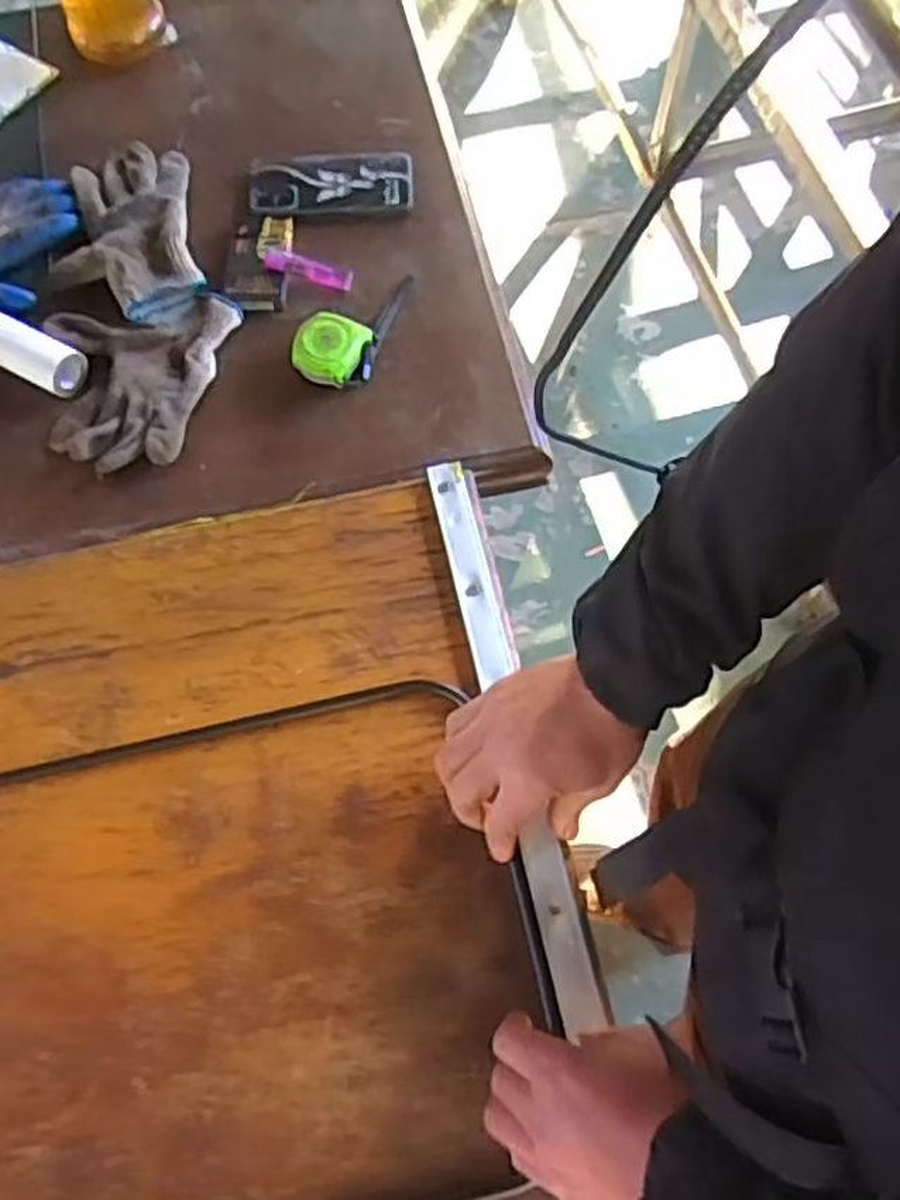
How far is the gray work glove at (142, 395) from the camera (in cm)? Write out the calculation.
Endpoints: (43, 325), (241, 325)
True span ≈ 16.9 cm
Apparent span = 241 - 43 = 198 px
Focal length ≈ 910 px
Depth = focal length · true span / apparent span = 910 · 16.9 / 198 = 77.7 cm
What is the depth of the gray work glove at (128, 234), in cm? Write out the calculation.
Endpoints: (133, 142), (133, 323)
True span ≈ 16.9 cm
Apparent span = 323 - 142 = 181 px
Depth = focal length · true span / apparent span = 910 · 16.9 / 181 = 85.0 cm
